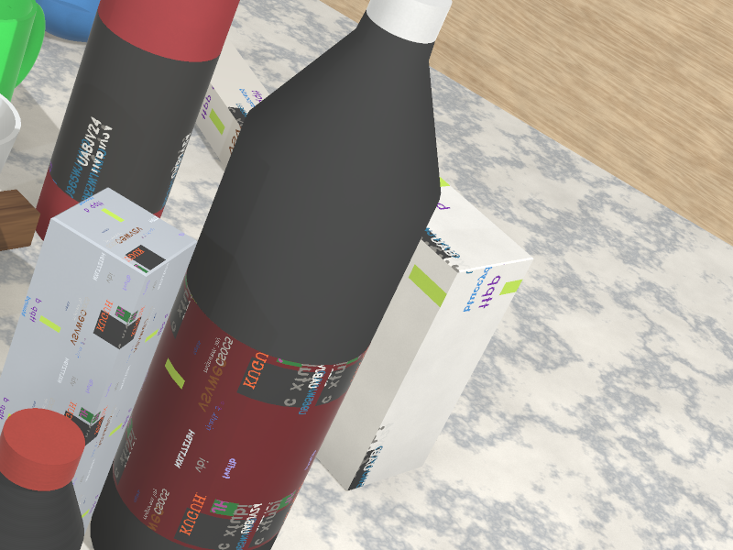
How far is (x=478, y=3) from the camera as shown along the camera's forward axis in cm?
338.7

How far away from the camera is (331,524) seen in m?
0.747

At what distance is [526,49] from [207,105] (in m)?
2.388

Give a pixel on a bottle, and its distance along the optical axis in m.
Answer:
(282,293), 0.562 m

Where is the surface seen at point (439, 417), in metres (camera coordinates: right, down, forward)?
(0.042, 0.082, 0.792)

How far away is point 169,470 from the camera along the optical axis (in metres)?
0.618

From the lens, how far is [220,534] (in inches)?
24.84

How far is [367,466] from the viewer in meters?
0.771

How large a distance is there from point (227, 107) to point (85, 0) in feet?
0.693

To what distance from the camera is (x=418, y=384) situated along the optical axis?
748mm

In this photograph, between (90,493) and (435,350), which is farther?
(435,350)

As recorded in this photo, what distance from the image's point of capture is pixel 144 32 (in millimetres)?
779

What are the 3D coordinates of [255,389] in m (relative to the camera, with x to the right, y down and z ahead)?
(-0.047, 0.048, 0.586)

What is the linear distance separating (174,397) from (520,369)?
15.68 inches

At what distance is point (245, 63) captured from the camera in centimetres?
110.3

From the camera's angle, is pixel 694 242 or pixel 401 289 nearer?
pixel 401 289

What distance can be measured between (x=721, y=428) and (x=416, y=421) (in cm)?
31.7

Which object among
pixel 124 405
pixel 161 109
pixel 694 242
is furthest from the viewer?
pixel 694 242
